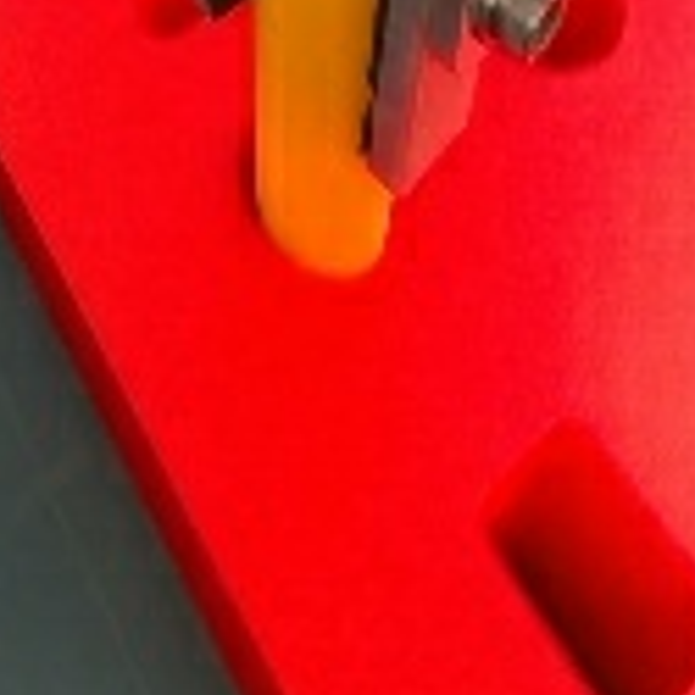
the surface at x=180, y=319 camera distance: 16 centimetres
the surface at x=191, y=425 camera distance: 15 centimetres
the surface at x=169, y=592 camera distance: 19 centimetres
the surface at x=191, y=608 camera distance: 19 centimetres
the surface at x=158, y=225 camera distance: 17 centimetres
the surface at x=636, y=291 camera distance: 17 centimetres
